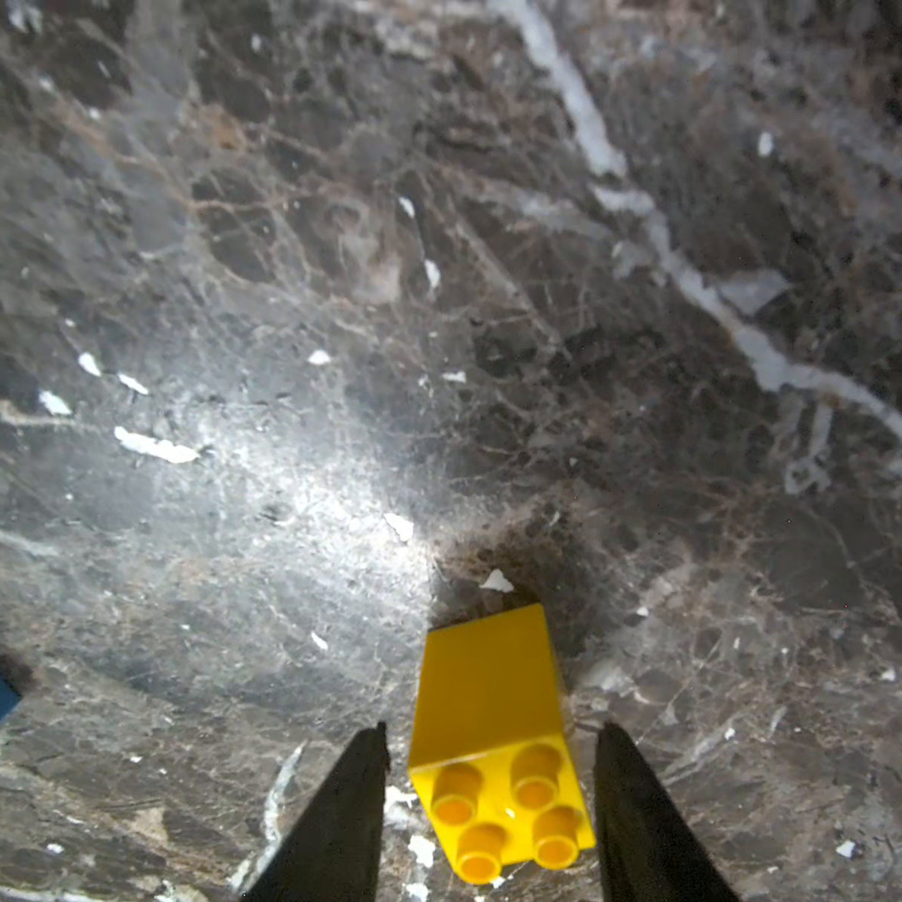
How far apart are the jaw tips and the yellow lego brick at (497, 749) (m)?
0.004
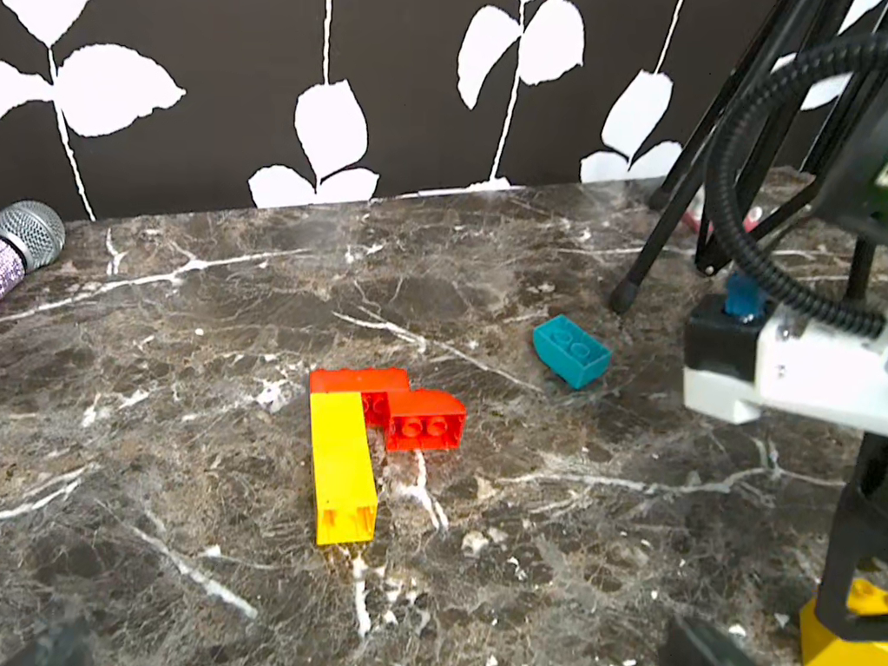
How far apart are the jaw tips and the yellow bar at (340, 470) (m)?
0.225
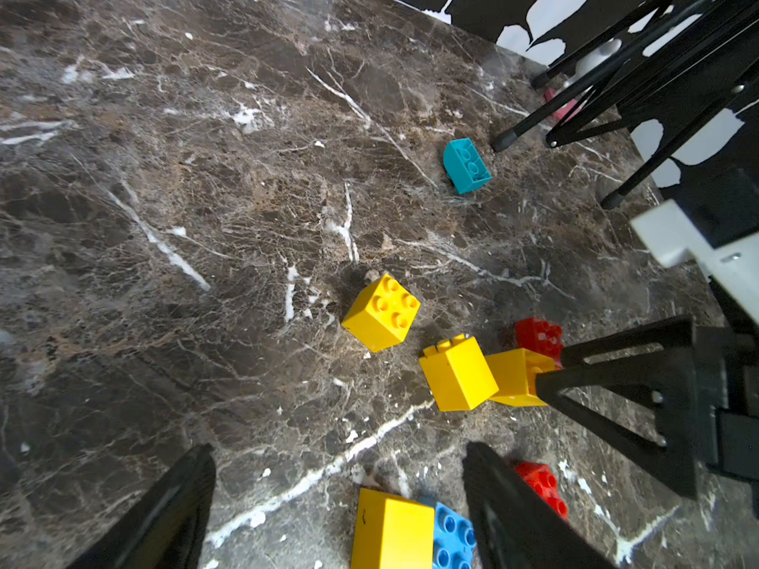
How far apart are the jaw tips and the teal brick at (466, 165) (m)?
0.309
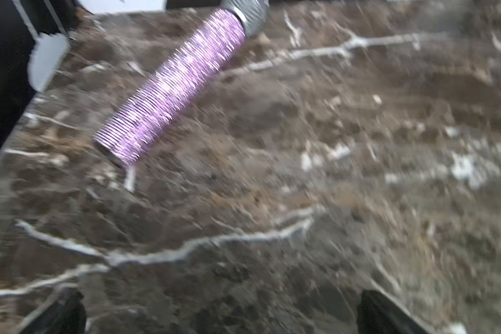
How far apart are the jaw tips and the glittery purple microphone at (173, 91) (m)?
0.183
